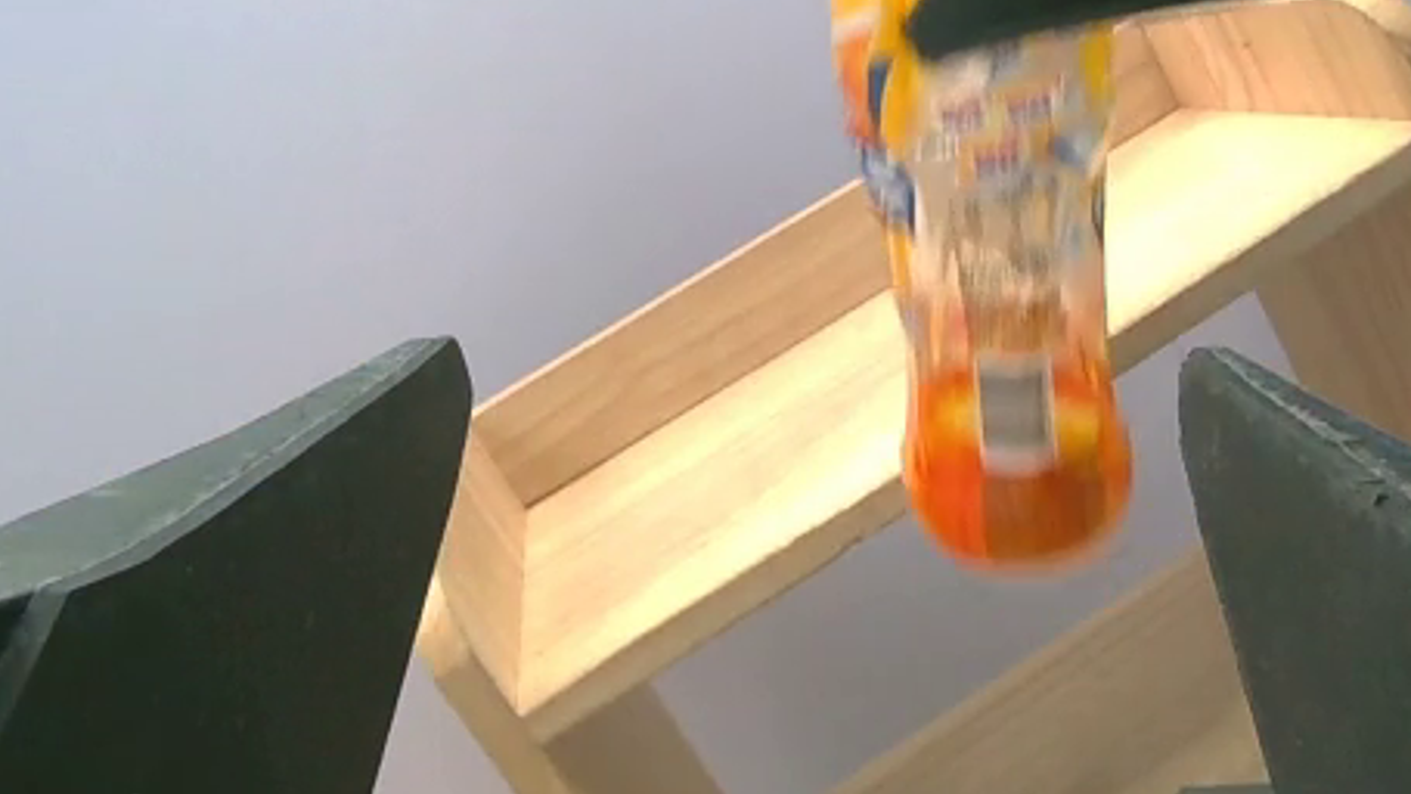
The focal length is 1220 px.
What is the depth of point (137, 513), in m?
0.09
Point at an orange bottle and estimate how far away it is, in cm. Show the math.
Position in the image: (984, 147)
Opposite edges: (864, 171), (1105, 131)
Size in the image = √((1105 - 864)² + (171 - 131)²) = 244 px
Actual size ≈ 5.9 cm
Distance = focal length · actual size / size in the image = 1220 · 5.9 / 244 = 29.5 cm
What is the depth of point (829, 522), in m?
0.39
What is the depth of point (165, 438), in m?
0.61
